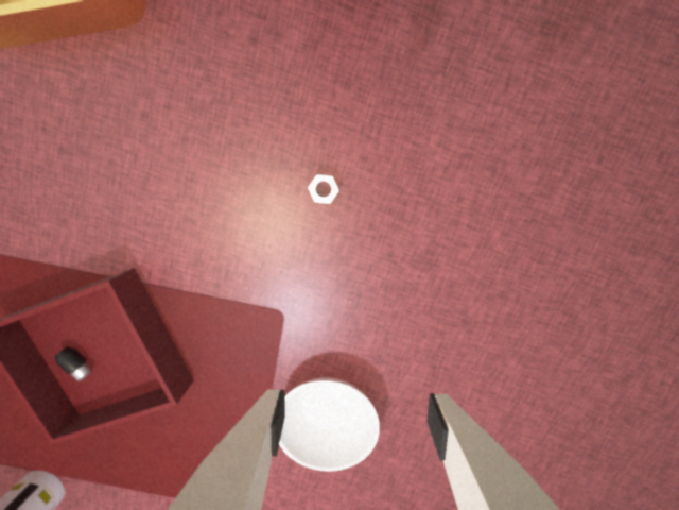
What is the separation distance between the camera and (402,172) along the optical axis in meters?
0.361

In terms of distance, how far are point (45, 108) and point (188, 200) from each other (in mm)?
160

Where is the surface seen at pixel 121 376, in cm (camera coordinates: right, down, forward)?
(-25.6, 14.3, 43.0)

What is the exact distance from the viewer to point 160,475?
1.538 feet

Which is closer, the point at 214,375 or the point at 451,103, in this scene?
the point at 451,103

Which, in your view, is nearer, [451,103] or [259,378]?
[451,103]

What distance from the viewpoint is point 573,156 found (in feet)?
1.152

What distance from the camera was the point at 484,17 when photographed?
0.324 metres

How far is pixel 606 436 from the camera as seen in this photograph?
42.9cm

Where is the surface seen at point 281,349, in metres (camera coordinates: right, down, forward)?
(-0.066, 0.107, 0.417)

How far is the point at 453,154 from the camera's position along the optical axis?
35.5 cm

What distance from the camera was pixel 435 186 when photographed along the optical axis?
1.193 feet

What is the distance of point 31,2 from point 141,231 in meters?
0.201

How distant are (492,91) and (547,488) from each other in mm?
467

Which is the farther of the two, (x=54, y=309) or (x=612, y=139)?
(x=54, y=309)

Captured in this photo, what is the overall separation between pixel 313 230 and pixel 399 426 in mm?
257

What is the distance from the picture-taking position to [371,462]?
45.2cm
